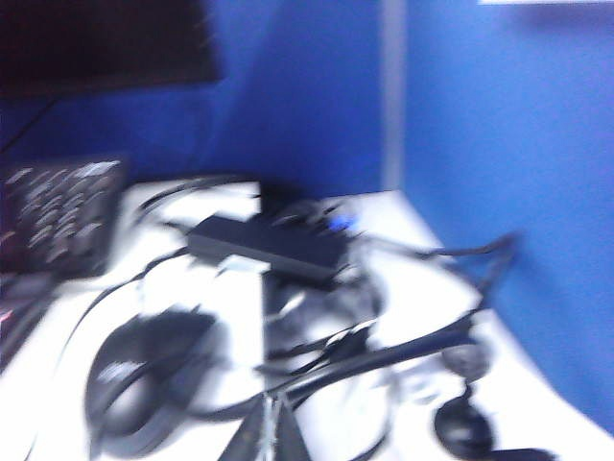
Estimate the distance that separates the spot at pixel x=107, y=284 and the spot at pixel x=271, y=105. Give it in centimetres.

distance from the spot at pixel x=107, y=284 to the spot at pixel x=271, y=105 is roughly 30.6 centimetres

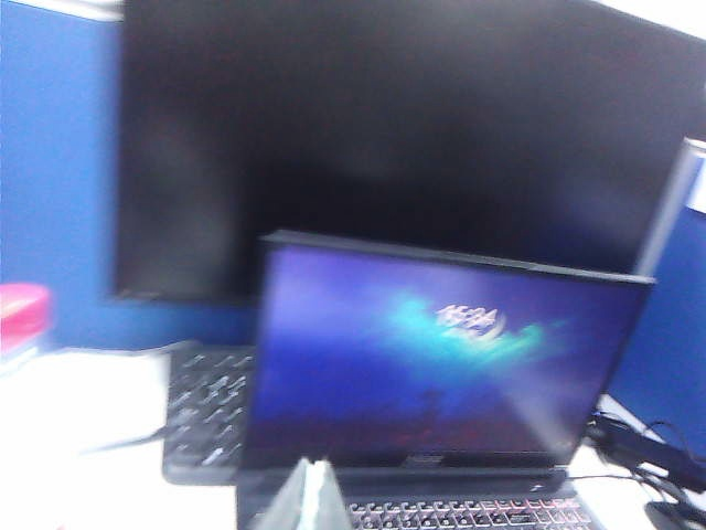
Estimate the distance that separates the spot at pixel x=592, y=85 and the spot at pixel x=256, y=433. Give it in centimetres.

distance from the spot at pixel x=592, y=85 to the spot at pixel x=256, y=433 is roughly 47.0 centimetres

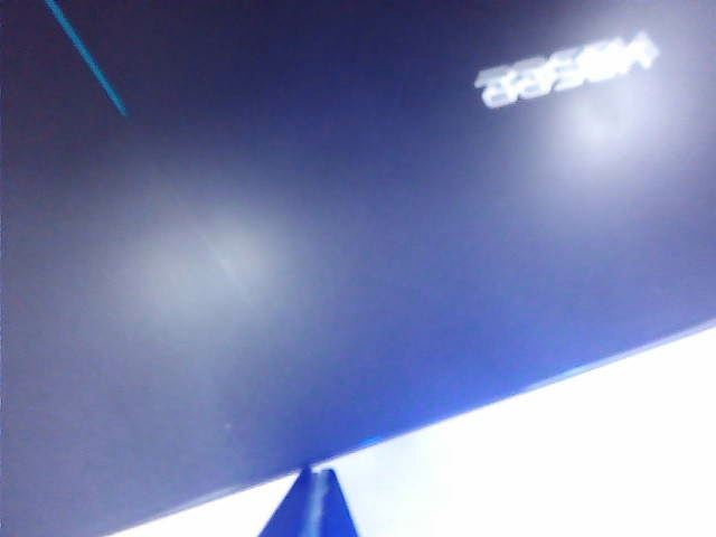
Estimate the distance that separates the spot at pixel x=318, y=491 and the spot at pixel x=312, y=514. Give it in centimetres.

distance from the spot at pixel x=318, y=491 to the spot at pixel x=312, y=514 is roughly 0.5 centimetres

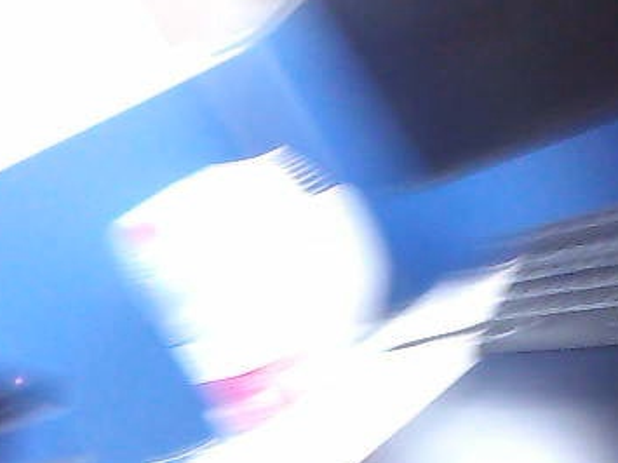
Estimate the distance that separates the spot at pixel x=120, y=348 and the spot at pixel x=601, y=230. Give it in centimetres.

distance from the spot at pixel x=120, y=348 to the spot at pixel x=601, y=230 is roughly 51.9 centimetres

